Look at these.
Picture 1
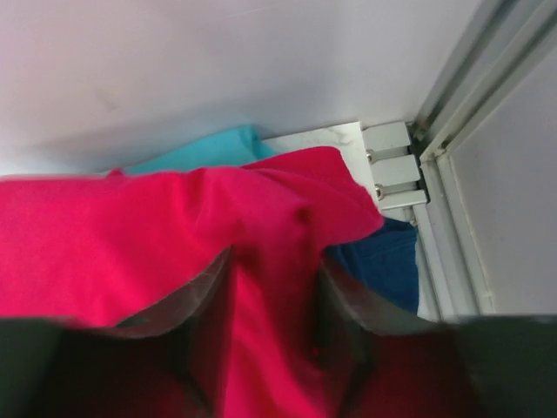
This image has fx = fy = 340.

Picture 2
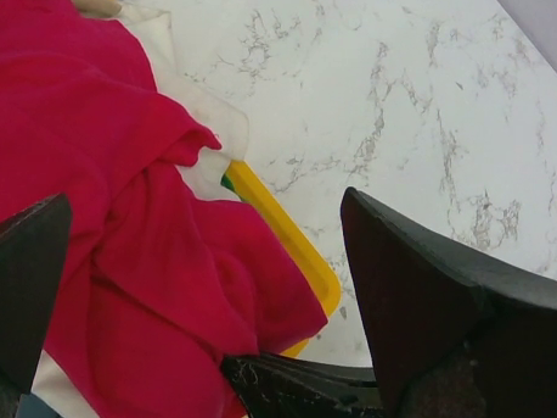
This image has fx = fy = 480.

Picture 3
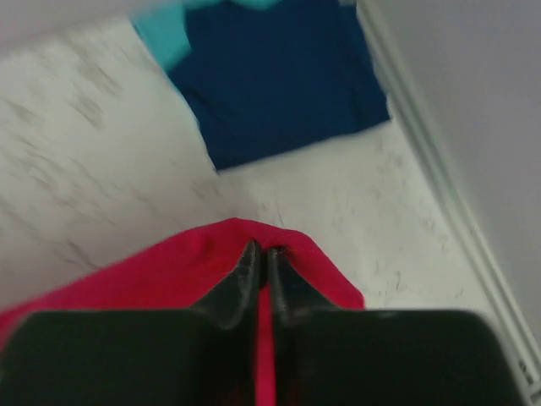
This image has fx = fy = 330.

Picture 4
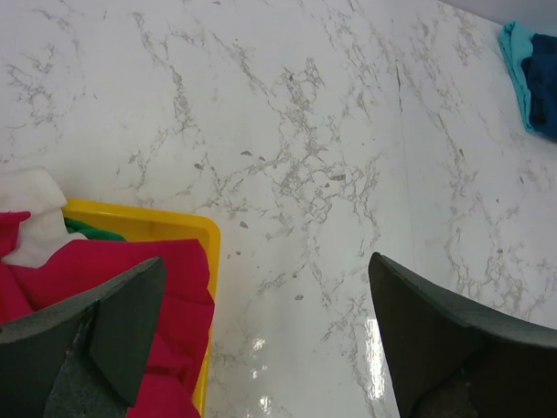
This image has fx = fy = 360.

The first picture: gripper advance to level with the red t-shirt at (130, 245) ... 1.8 cm.
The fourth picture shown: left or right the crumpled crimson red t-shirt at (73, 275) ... Left.
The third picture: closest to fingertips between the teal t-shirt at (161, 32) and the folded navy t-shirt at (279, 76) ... The folded navy t-shirt.
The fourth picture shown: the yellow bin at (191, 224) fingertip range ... 19.8 cm.
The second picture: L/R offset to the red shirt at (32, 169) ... Left by 8.1 cm.
